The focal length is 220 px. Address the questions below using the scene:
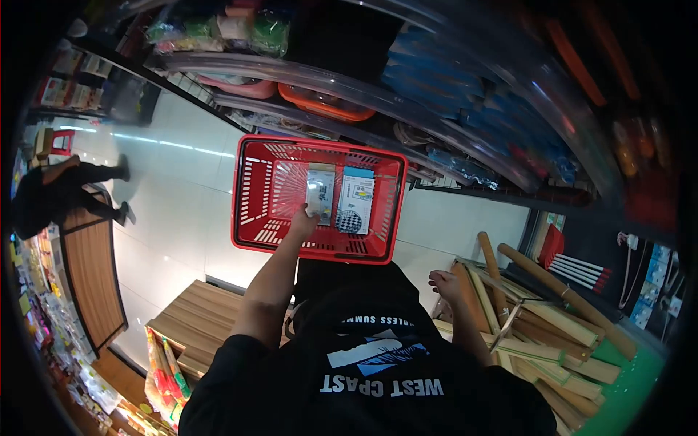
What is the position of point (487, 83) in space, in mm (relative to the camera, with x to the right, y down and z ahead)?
(180, -183, 213)

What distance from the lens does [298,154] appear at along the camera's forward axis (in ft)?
2.481

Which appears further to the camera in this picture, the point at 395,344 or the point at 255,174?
the point at 255,174

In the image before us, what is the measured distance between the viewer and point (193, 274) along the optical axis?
1.224 meters

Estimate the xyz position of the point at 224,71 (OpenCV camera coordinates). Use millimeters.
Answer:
(-249, -293, 310)

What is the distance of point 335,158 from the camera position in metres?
0.780

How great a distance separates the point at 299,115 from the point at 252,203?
29.9 centimetres

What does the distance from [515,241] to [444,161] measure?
1485 mm

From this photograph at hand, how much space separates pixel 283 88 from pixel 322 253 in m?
0.460

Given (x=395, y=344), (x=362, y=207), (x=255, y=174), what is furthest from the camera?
(x=362, y=207)

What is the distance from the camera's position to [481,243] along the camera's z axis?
4.583ft

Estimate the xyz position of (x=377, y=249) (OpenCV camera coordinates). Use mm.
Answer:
(80, 84, 682)

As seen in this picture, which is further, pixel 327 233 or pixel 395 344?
pixel 327 233

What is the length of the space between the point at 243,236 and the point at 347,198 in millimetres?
362

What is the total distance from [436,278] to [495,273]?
2.832 feet

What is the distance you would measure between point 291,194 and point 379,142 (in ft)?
1.208

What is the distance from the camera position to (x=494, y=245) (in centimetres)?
147.7

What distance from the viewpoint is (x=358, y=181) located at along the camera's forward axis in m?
0.755

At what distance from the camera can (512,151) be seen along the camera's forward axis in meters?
0.341

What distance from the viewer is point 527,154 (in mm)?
330

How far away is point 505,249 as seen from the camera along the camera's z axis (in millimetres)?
1357

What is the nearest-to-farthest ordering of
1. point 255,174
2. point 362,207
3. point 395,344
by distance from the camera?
1. point 395,344
2. point 255,174
3. point 362,207
